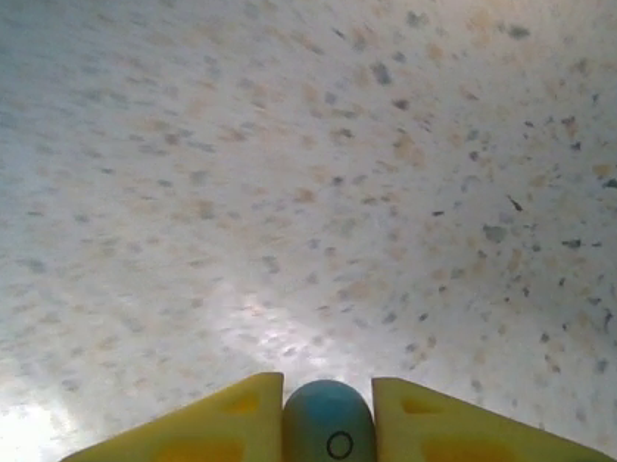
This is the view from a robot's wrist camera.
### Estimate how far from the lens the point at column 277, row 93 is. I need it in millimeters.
Roughly 131 millimeters.

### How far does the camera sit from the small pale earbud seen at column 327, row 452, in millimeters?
Roughly 86 millimeters.

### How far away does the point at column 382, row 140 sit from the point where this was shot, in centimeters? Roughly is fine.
Roughly 12 centimeters.

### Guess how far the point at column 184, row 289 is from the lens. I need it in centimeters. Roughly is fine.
Roughly 15 centimeters.

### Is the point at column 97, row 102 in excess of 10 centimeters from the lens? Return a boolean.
True

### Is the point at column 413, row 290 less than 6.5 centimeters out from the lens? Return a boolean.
False

